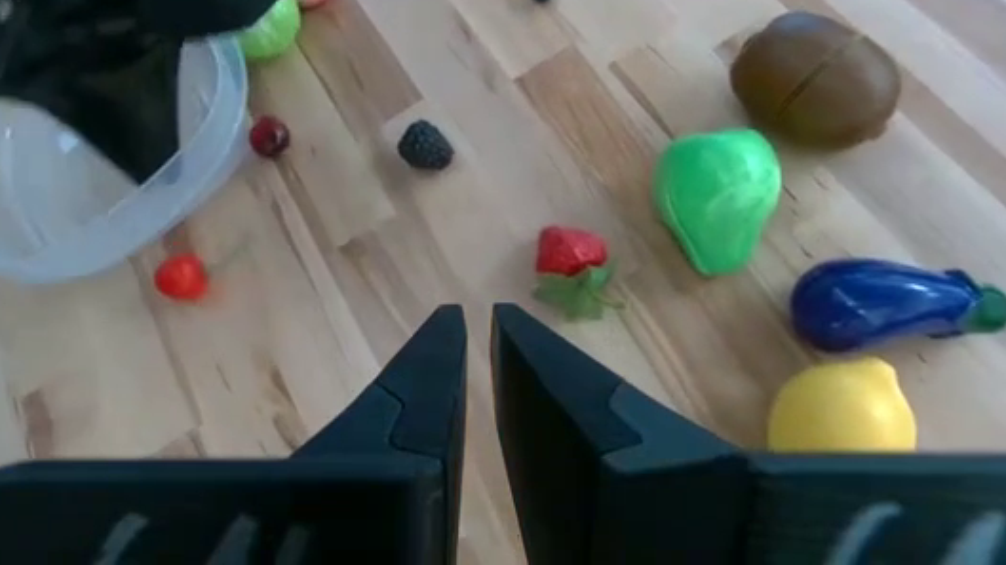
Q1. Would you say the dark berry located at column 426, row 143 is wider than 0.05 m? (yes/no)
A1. No.

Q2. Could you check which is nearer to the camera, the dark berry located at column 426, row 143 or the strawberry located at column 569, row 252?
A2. The strawberry.

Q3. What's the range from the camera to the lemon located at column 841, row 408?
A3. 0.217 m.

